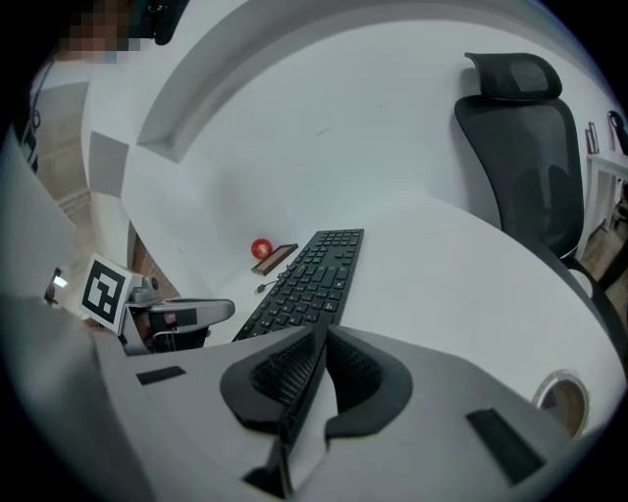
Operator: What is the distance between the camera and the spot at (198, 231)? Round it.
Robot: 55 cm
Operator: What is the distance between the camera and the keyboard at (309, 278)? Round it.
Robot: 25 cm
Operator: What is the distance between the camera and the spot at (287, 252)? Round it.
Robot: 50 cm
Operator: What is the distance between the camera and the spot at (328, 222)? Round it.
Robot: 50 cm
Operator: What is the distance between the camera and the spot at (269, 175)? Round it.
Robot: 46 cm
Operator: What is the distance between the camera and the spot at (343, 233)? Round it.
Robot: 36 cm
